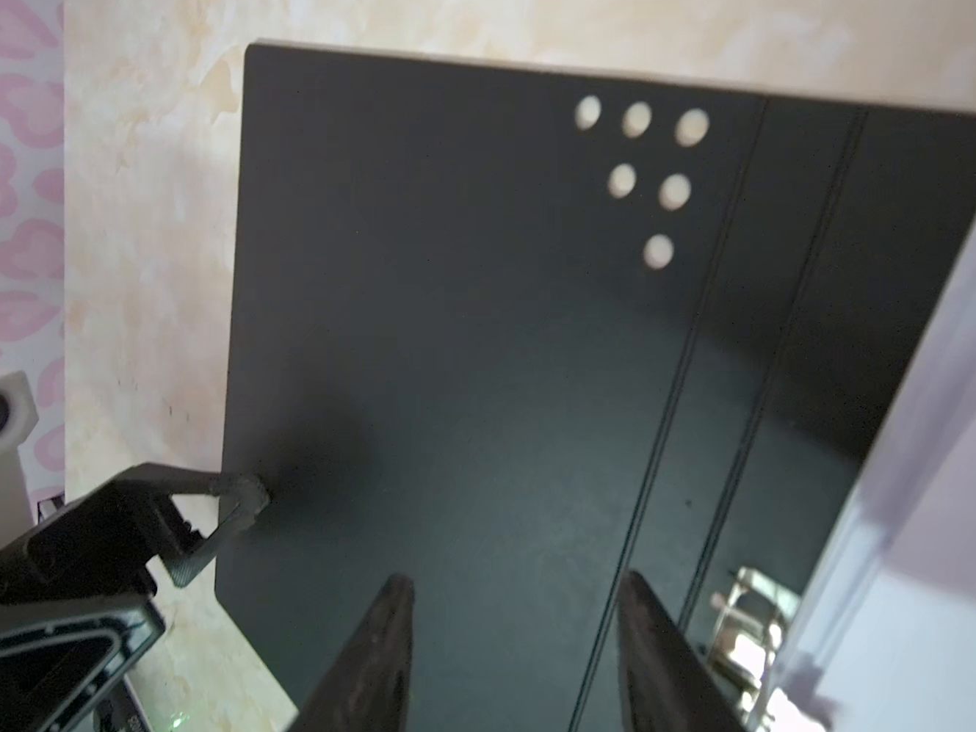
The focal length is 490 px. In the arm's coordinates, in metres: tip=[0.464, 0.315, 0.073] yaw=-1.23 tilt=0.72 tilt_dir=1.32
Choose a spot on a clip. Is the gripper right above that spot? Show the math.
Clip: pixel (745, 610)
Where the gripper would land: (625, 489)
Error right in the picture ≈ 0.032 m
Error up in the picture ≈ -0.022 m
Picture right, in the arm's axes = (cos(yaw), sin(yaw)) = (cos(-1.23), sin(-1.23)) = (0.334, -0.942)
Picture up, in the arm's axes = (-sin(yaw), cos(yaw)) = (0.942, 0.334)
Move = error right × picture right + error up × picture up = 0.032 × (0.334, -0.942) + (-0.022) × (0.942, 0.334) = (-0.010, -0.037) m
New position = tip + move = (0.464, 0.315) + (-0.010, -0.037) = (0.454, 0.278) m
Distance to move = √((-0.010)² + (-0.037)²) = 0.038 m
Lined up (within 0.02 m)? 0.038 ≥ 0.02, so no
